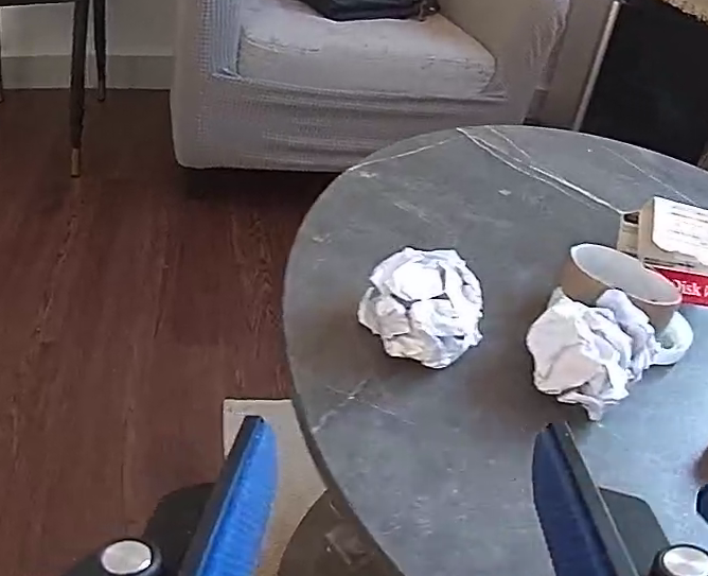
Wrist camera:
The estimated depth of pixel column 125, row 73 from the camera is 162 centimetres.
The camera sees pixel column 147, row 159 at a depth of 138 centimetres.
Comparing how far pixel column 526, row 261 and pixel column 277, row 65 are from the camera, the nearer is pixel column 526, row 261.
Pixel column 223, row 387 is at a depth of 92 centimetres.
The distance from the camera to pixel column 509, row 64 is 115 centimetres.
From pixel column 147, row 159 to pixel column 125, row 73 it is 41 centimetres.
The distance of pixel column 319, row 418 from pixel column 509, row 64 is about 106 centimetres.
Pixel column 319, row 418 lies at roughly 25 centimetres from the camera.
